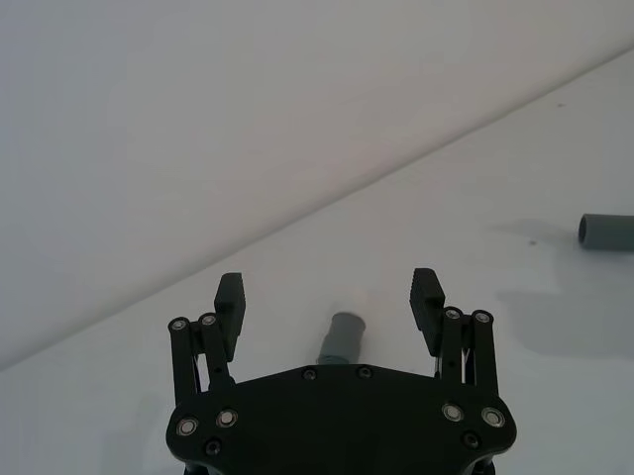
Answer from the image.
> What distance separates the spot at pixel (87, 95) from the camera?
25.2 centimeters
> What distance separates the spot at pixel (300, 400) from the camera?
10.4 centimeters
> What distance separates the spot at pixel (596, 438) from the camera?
22.7 centimeters
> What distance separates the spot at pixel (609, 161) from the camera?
44.0 centimeters
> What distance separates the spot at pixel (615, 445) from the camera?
22.4 centimeters
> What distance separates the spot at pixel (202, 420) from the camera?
9.9 centimeters
